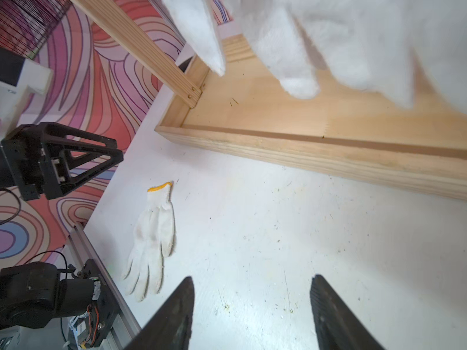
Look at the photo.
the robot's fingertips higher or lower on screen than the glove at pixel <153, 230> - Lower
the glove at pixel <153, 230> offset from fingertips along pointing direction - 9.6 in
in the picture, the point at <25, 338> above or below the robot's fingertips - Below
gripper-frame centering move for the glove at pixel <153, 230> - Left by 8.1 in, down by 7.2 in
